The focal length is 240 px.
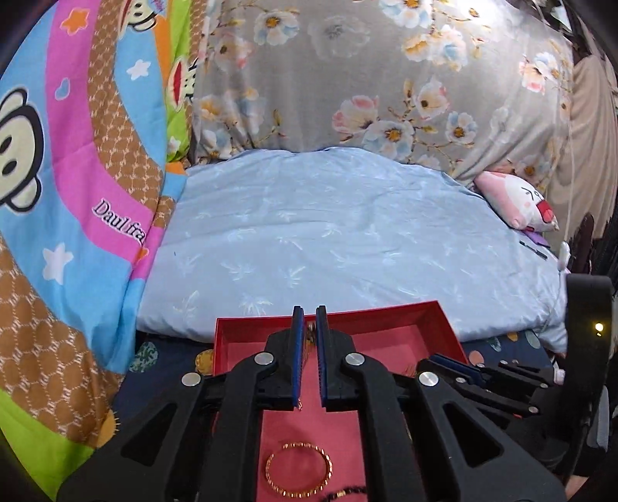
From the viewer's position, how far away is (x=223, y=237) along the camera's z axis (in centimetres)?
38.2

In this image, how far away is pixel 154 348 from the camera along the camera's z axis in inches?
9.46

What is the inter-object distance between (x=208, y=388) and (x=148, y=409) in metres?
0.023

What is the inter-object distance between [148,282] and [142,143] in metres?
0.322

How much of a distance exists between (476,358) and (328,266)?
10.85 inches

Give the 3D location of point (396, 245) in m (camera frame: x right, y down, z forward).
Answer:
(0.169, -0.011, 0.439)

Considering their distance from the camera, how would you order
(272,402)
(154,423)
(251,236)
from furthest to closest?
(251,236), (272,402), (154,423)

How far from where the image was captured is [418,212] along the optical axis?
2.006 ft

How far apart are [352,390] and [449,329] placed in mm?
209

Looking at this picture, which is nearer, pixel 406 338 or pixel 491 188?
pixel 406 338

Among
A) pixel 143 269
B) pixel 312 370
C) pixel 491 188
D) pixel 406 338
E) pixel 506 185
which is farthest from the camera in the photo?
pixel 491 188

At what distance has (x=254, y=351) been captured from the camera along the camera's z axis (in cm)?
22.8

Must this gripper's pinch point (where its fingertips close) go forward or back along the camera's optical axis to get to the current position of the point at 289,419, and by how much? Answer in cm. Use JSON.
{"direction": "forward", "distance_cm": 4.9}

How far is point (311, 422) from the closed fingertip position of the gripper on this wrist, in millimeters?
135

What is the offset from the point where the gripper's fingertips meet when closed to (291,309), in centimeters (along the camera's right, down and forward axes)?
(-2.2, 3.7, 15.3)

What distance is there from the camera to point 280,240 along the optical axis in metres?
0.403

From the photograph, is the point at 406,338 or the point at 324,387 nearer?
the point at 324,387

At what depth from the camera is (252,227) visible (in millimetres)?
424

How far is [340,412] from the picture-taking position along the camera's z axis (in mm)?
189

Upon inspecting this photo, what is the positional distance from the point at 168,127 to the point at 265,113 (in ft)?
1.284

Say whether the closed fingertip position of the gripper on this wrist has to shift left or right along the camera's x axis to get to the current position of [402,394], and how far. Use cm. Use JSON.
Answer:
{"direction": "right", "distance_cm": 3.1}

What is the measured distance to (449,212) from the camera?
672mm

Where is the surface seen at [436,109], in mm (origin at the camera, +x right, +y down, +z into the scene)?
(515, -575, 738)

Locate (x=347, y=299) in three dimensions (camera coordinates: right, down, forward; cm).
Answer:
(5.0, 6.4, 30.9)

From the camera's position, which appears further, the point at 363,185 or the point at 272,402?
the point at 363,185

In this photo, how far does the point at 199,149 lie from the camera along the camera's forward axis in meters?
0.819

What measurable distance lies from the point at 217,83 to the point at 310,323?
0.928 m
